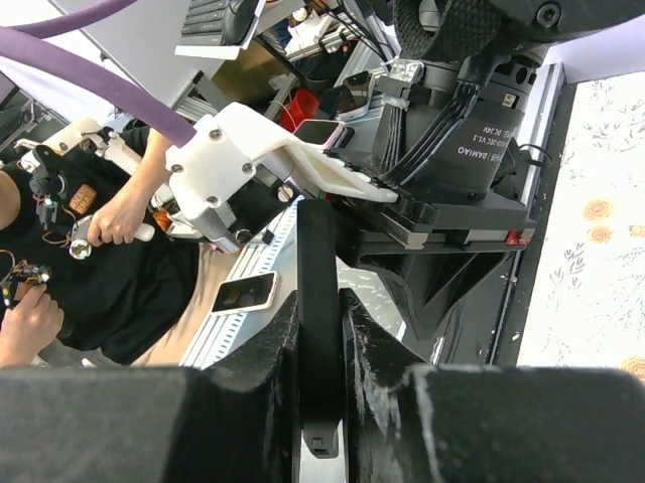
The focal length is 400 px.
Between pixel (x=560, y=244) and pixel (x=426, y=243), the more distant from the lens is pixel (x=560, y=244).
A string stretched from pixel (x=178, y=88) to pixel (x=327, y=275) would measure 237 centimetres.
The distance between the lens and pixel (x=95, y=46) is 186 centimetres.
